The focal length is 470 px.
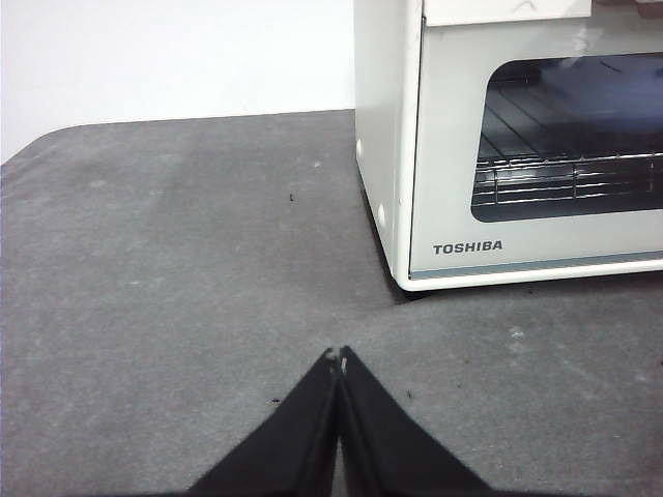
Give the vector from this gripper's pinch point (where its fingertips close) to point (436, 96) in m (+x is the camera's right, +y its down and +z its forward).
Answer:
(0.046, -0.104, 0.106)

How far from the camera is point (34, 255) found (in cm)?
38.6

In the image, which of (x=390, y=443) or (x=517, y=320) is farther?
(x=517, y=320)

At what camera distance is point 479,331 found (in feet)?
0.96

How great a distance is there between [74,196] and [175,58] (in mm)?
255

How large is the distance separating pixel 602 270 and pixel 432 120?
15.2 centimetres

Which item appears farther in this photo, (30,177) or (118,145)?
(118,145)

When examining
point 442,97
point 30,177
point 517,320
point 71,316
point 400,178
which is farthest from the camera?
point 30,177

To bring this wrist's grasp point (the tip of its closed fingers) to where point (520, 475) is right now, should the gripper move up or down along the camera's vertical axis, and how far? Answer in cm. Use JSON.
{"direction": "down", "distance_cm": 7.4}

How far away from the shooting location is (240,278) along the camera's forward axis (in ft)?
1.15

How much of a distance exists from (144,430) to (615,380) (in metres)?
0.25

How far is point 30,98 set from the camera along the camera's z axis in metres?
0.64

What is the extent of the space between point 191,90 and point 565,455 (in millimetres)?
615

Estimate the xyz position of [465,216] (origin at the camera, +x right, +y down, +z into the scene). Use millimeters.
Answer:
(72, -18, 269)

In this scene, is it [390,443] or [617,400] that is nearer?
[390,443]

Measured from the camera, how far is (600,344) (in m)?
0.28

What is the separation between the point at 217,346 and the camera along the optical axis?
29.2 centimetres

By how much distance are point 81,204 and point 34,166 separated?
0.476 feet

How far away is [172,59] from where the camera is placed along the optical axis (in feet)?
2.06

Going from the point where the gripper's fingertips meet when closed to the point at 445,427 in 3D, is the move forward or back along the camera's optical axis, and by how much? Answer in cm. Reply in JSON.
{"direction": "forward", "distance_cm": 11.5}

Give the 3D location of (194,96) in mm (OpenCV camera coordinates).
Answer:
(-201, -211, 654)

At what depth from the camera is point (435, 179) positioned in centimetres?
25.4

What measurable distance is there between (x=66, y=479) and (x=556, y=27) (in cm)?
30.8

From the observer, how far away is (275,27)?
0.61m

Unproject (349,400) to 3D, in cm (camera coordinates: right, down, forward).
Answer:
(0.2, 2.9, 9.1)

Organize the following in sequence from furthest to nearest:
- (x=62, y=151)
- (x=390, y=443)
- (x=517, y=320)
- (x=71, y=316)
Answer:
(x=62, y=151)
(x=71, y=316)
(x=517, y=320)
(x=390, y=443)

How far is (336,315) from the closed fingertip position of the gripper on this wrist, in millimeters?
189
